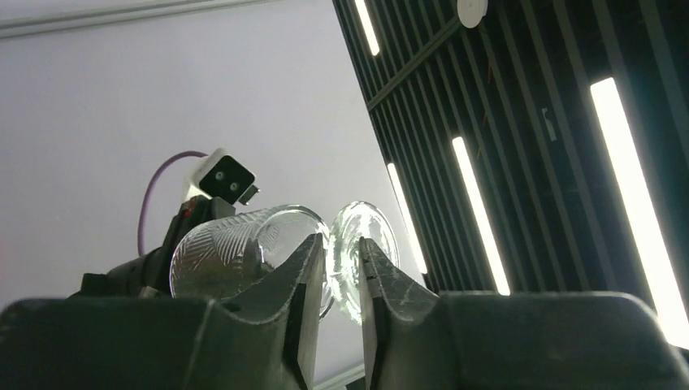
**Depth estimate for point [555, 140], please. I need it in meters. Leave out the unit.**
1.728

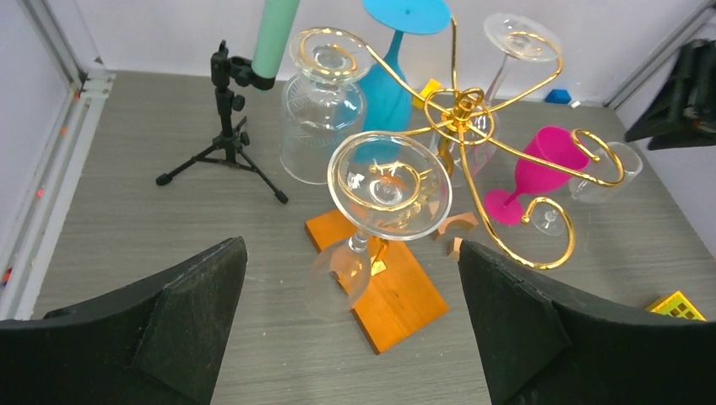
**Depth estimate for point [555, 212], please. I need it in meters. Leave out the unit.**
0.664

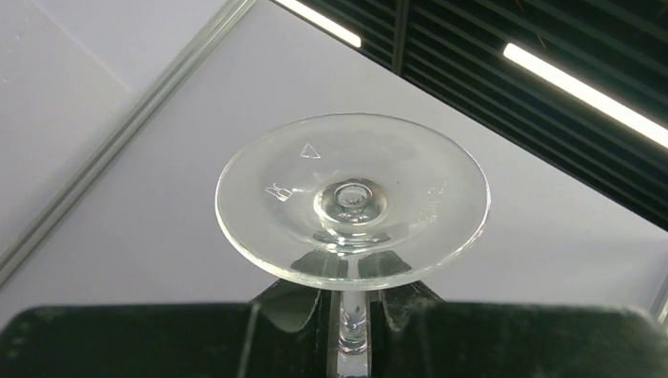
**Depth estimate for point [170, 215], please. I need it in meters. Leave out the unit.**
0.797

